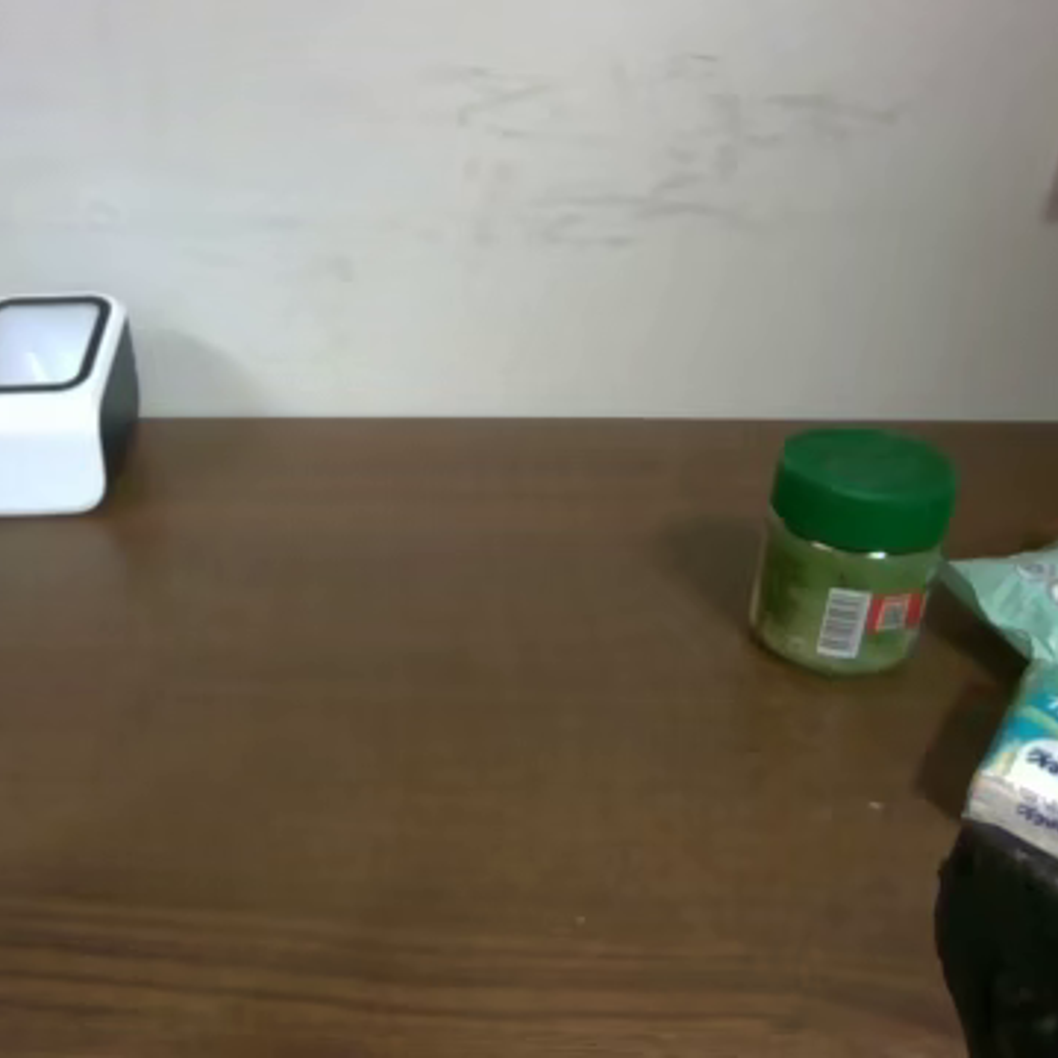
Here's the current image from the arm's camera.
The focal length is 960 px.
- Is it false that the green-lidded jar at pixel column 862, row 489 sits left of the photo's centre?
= yes
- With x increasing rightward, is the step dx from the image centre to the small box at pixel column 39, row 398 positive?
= no
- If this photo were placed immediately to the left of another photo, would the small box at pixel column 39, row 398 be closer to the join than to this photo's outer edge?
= no
